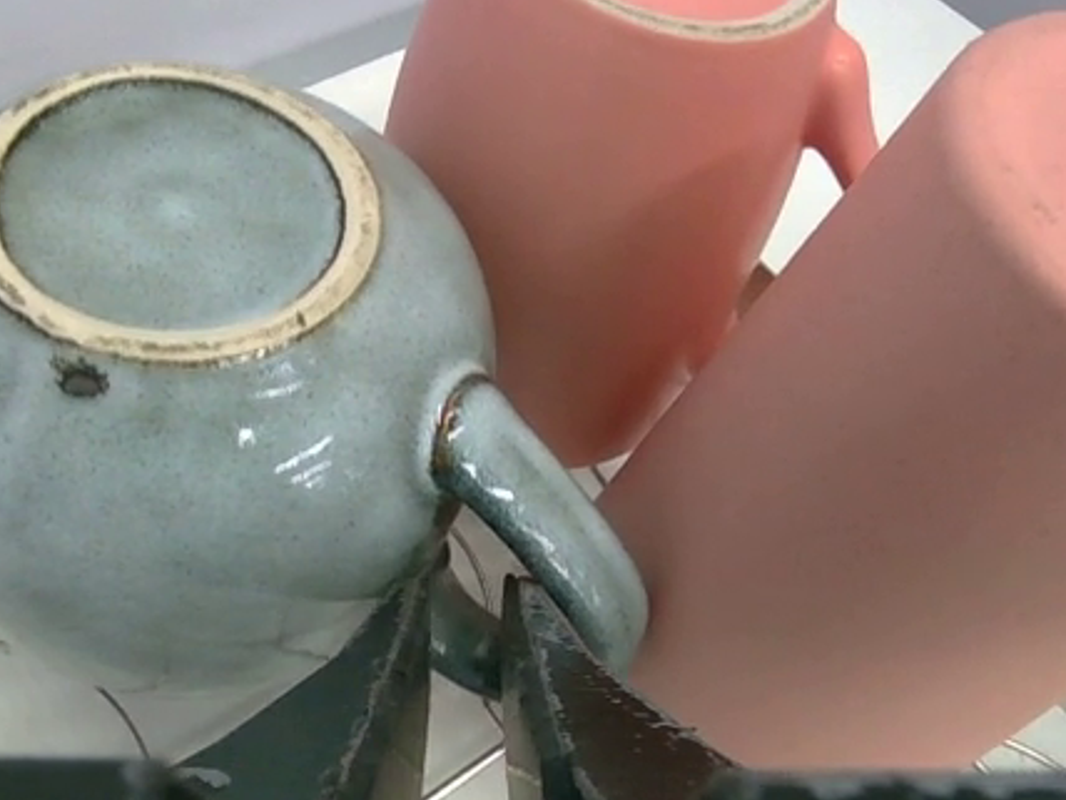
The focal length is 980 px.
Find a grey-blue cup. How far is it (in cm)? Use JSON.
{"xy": [160, 337], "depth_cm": 11.1}
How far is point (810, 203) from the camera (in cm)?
35.8
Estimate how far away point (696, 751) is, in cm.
8.4
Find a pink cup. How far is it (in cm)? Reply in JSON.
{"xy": [626, 63], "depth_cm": 13.5}
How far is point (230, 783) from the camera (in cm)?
7.3
